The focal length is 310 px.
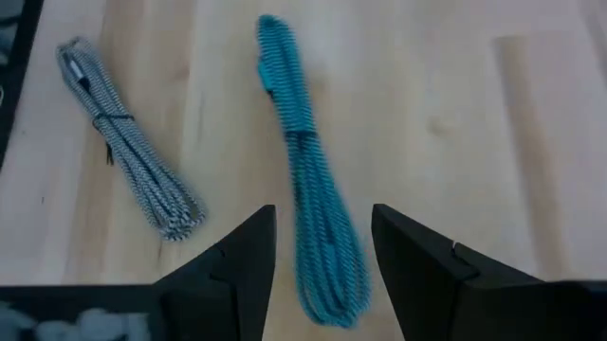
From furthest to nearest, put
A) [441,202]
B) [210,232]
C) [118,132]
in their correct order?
[118,132] > [210,232] > [441,202]

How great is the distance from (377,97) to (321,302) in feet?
0.34

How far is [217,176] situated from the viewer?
0.17 m

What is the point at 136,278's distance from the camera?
0.17 m

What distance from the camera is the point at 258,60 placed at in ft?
0.55

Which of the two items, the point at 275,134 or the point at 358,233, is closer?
the point at 358,233

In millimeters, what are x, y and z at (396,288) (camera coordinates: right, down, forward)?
(28, 36, 92)

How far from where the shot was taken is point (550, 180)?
0.444 feet

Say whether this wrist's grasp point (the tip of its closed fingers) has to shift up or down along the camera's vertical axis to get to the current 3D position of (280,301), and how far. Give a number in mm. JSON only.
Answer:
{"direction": "down", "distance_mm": 45}

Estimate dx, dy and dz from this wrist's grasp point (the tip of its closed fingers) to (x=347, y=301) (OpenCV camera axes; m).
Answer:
(0.009, 0.038, 0.022)

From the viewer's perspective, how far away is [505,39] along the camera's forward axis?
6.14 inches

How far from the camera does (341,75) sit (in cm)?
17.1

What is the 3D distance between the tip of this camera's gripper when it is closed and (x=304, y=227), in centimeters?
3.4

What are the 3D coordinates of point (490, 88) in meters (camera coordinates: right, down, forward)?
(0.093, -0.040, 0.151)

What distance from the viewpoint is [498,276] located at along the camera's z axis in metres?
0.06

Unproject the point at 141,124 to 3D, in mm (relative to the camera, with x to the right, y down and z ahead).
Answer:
(-101, -28, 193)

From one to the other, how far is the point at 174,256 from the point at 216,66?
11.5 centimetres

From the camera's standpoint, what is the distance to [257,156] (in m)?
0.17

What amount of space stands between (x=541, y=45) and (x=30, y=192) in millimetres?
307

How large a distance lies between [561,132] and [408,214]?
0.257 feet

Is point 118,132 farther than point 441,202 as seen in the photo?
Yes

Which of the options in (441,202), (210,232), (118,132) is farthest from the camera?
(118,132)

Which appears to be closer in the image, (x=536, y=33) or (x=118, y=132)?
(x=536, y=33)

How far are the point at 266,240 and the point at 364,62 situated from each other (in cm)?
12.5

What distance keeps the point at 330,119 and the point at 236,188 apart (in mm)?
63

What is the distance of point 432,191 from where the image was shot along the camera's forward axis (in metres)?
0.14

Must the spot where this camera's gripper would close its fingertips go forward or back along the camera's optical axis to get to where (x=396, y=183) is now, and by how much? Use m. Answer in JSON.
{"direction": "forward", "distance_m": 0.040}
